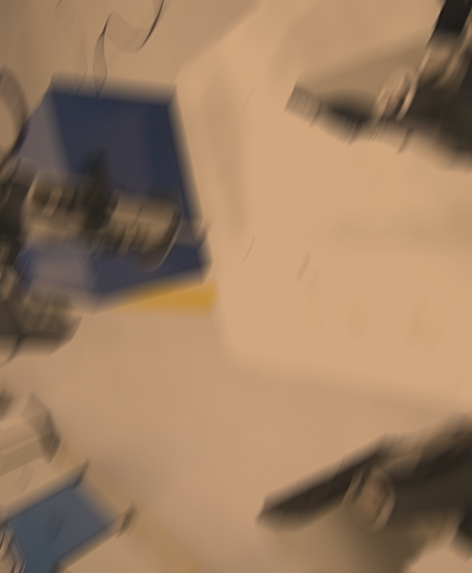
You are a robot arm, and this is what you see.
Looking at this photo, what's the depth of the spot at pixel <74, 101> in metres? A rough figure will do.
Estimated at 0.7 meters.
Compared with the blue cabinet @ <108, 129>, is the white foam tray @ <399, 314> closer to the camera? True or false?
True.
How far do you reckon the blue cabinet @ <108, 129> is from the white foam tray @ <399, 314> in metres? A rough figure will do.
Roughly 0.6 meters in a straight line.
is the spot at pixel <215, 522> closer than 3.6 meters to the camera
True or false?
True.
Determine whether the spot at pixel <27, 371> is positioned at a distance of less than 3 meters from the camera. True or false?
False.
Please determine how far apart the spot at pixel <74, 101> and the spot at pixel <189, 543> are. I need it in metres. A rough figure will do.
My estimate is 3.4 meters.
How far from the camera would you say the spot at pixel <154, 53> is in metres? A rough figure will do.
Its depth is about 1.8 meters.
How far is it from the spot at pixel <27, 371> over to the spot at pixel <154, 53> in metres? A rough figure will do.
Close to 5.7 meters.
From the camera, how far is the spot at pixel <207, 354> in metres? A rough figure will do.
Around 2.0 meters.
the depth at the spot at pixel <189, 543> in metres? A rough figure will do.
Maybe 3.0 meters.
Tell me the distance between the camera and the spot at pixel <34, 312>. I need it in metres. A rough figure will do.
Roughly 0.3 meters.
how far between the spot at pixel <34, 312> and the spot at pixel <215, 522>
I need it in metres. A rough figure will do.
Around 2.7 meters, point to point.
